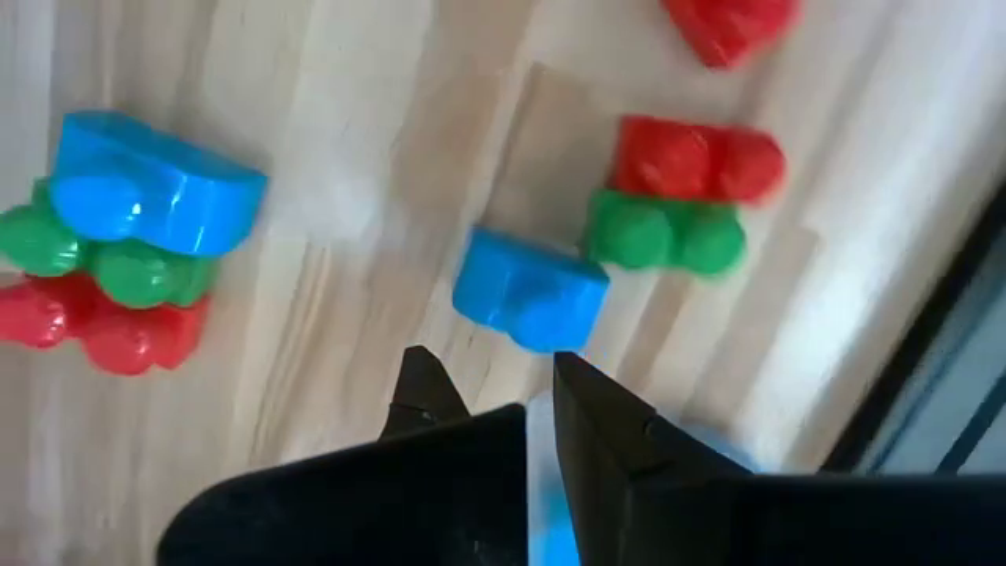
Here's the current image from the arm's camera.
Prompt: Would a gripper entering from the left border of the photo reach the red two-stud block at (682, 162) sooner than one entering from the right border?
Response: no

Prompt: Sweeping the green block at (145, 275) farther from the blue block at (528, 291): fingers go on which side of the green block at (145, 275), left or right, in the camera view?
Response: right

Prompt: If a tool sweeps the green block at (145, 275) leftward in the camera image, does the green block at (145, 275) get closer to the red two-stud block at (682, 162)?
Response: no

